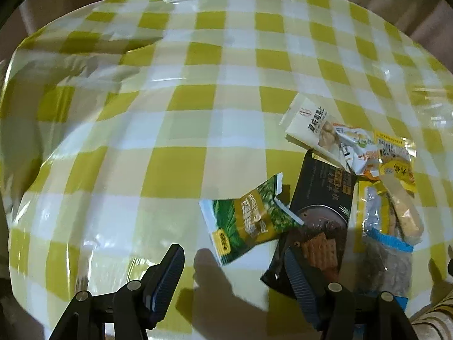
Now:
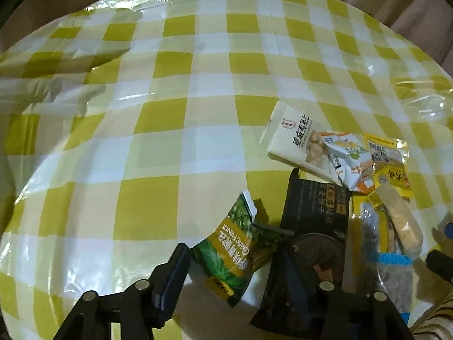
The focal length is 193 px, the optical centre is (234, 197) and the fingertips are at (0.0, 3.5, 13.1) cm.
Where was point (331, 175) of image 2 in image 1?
[340, 160]
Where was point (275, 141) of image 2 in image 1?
[292, 125]
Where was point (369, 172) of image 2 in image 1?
[375, 163]
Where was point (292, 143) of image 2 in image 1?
[307, 128]
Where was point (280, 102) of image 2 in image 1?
[299, 94]
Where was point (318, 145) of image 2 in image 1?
[331, 134]
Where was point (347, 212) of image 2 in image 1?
[352, 193]
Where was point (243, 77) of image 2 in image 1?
[267, 71]
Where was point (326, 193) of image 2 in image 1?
[334, 174]
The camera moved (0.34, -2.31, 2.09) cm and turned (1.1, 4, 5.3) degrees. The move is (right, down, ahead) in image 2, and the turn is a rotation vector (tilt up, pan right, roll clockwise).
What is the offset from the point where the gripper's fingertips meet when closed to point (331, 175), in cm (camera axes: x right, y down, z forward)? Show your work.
Match in image 1: (340, 160)
Lens distortion: too large to triangulate
Depth ≈ 15.4 cm
Right of the camera ≈ 8.6 cm
Down from the camera ≈ -1.9 cm
From the fingertips = (right, down, depth) - fingertips = (8.6, -1.9, 15.4) - (0.0, 3.5, 13.1) = (8.6, -5.4, 2.3) cm
Between the fingers? no
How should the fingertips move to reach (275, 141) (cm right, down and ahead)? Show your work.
Match in image 1: (292, 125)
Lens distortion: too large to triangulate
Depth ≈ 15.4 cm
Right of the camera ≈ 3.5 cm
Down from the camera ≈ -4.6 cm
From the fingertips = (right, down, depth) - fingertips = (3.5, -4.6, 15.4) - (0.0, 3.5, 13.1) = (3.5, -8.1, 2.3) cm
Between the fingers? no
